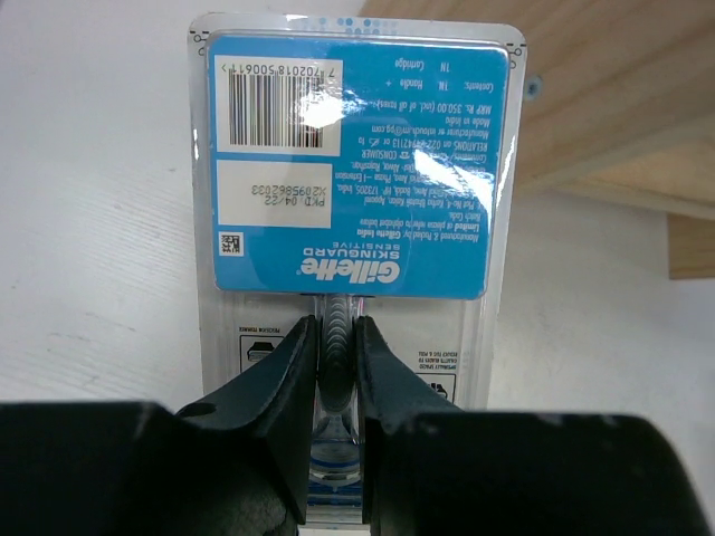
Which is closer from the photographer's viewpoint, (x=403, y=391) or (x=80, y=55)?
(x=403, y=391)

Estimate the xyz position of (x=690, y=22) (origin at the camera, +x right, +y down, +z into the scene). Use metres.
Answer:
(0.085, -0.063, 0.110)

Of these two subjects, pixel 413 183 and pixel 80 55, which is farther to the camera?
pixel 80 55

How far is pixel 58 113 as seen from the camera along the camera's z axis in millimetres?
291

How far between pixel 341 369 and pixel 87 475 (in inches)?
4.28

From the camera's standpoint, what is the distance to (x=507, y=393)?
1.312 feet

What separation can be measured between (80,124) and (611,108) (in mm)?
315

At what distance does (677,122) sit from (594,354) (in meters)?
0.387

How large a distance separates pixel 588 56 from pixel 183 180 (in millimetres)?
266

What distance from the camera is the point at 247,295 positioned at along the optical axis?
149mm

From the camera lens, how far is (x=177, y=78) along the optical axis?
320 mm

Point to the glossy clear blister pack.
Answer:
(355, 168)

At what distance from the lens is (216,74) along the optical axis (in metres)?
0.117

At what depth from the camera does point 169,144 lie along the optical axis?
314mm

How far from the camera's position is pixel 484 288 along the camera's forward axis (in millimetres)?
131

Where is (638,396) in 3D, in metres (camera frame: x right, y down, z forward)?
(0.299, 0.131, 0.459)

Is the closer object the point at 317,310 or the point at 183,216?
the point at 317,310

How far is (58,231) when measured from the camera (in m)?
0.286
